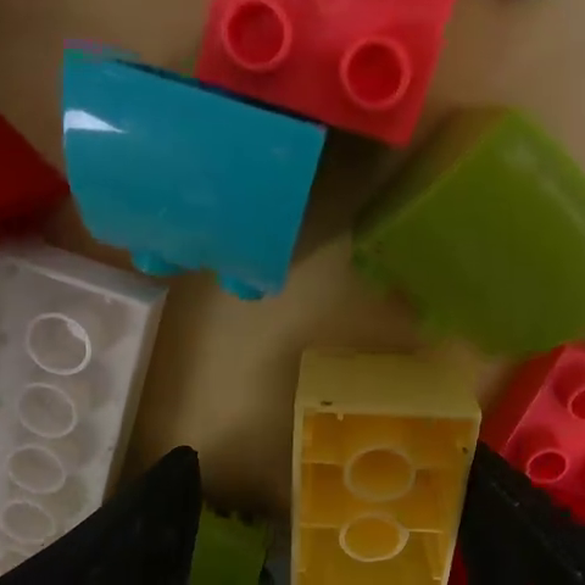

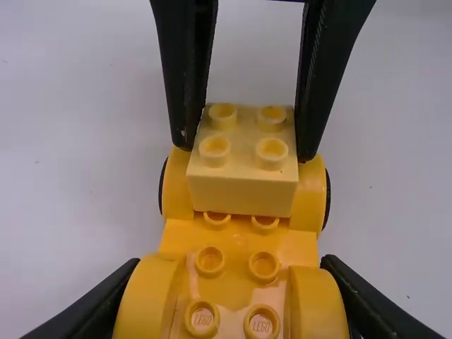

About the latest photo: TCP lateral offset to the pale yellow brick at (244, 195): 3 millimeters to the right
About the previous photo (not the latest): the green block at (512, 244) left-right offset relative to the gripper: 25 millimeters to the right
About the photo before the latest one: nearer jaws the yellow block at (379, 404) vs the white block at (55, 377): the yellow block
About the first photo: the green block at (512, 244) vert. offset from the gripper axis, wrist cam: 51 millimeters up
